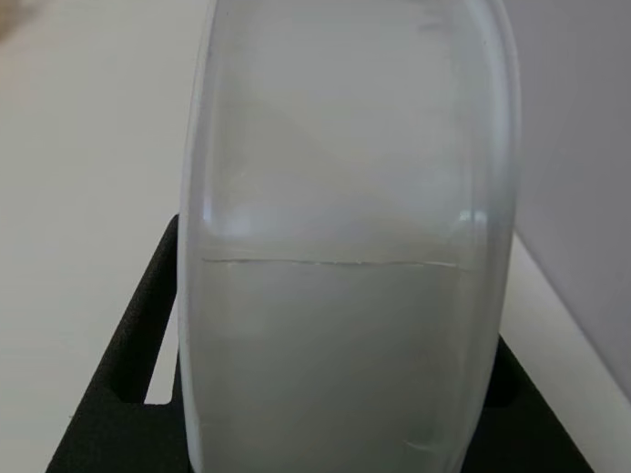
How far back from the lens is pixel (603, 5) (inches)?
7.8 in
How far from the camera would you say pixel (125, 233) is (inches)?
10.5 in
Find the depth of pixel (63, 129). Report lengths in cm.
30.3 cm
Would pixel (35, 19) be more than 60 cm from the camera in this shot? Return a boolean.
false
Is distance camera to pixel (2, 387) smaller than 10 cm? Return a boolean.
false
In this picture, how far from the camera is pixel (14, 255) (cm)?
24.8 cm
